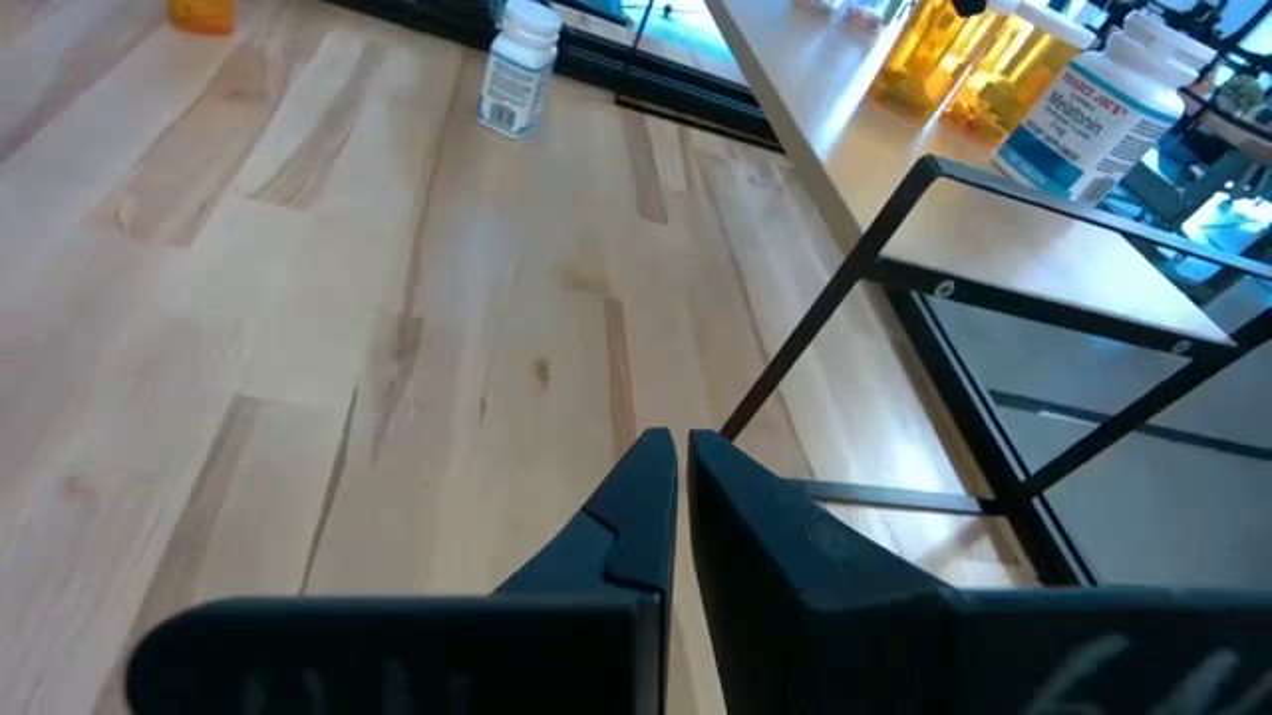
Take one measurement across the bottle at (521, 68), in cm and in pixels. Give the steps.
Real span: about 4.3 cm
Edge pixels: (487, 60), (549, 76)
Span in the image = sqrt((549 - 487)^2 + (76 - 60)^2) = 64 px
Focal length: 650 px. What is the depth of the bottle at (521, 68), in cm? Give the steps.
Depth = focal length * real span / span in the image = 650 * 4.3 / 64 = 43.7 cm
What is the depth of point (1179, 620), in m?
0.04
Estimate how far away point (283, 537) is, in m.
0.23
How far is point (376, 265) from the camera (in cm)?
33.8
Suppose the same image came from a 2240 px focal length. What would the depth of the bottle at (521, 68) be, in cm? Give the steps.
Depth = focal length * real span / span in the image = 2240 * 4.3 / 64 = 150.5 cm
